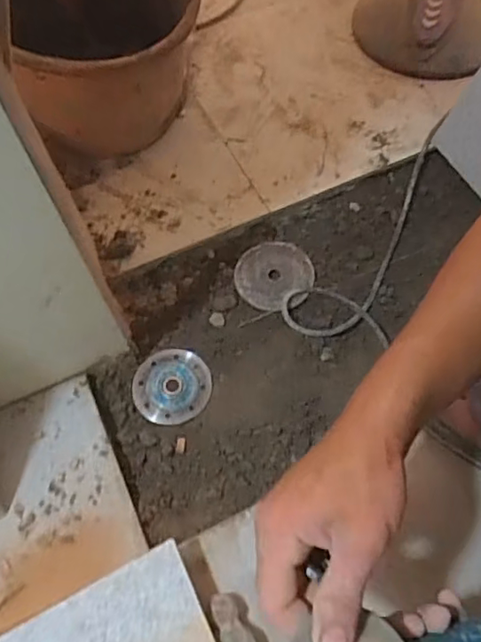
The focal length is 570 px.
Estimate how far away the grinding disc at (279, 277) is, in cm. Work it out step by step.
Opposite edges: (232, 277), (315, 277)
Physical size ~ 10.6 cm
Size in the image = 315 - 232 = 83 px
Depth = focal length * physical size / size in the image = 570 * 10.6 / 83 = 72.8 cm
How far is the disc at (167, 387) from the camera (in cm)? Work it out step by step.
Opposite edges: (131, 387), (212, 387)
Physical size ~ 9.2 cm
Size in the image = 212 - 131 = 81 px
Depth = focal length * physical size / size in the image = 570 * 9.2 / 81 = 64.7 cm
